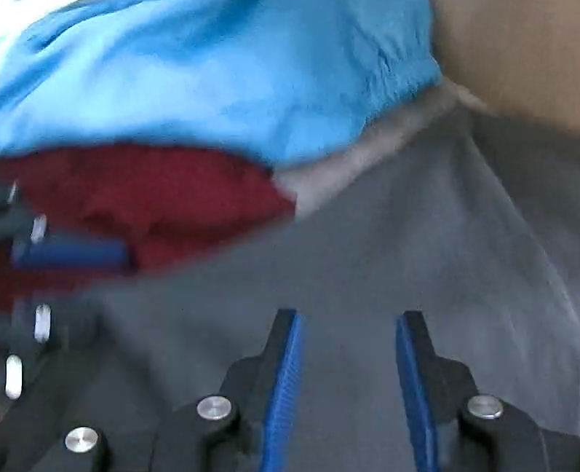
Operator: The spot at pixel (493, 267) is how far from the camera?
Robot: 0.174 metres.
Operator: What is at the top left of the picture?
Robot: Light blue fabric
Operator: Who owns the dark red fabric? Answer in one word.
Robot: Unknown
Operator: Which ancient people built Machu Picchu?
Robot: The Inca
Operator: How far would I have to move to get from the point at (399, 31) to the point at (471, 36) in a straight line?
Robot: 0.047 metres.
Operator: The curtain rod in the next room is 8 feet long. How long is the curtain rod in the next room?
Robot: The curtain rod is 8 feet long.
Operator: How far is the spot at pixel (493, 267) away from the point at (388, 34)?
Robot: 0.138 metres.
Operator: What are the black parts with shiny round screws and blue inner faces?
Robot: Gripper fingers
